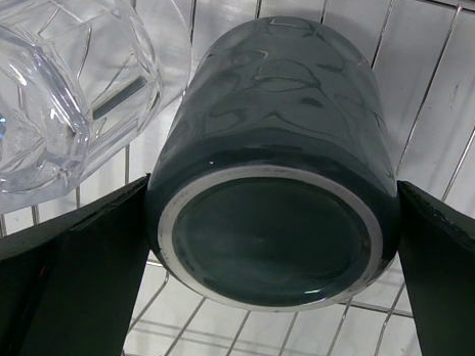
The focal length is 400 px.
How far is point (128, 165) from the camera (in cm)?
26.0
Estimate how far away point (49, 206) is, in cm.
27.9
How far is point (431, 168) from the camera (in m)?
0.245
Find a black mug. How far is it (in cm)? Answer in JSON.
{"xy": [270, 198], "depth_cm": 11.0}
